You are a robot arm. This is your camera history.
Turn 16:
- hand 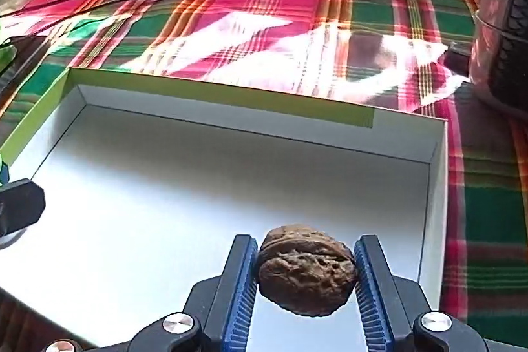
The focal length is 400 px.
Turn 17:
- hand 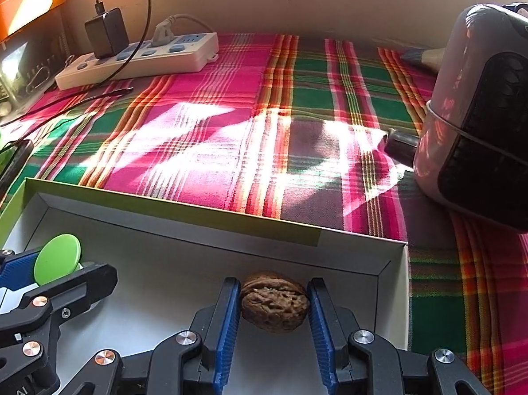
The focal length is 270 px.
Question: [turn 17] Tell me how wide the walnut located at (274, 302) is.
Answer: 0.029 m

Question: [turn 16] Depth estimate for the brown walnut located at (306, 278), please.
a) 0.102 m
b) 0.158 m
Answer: a

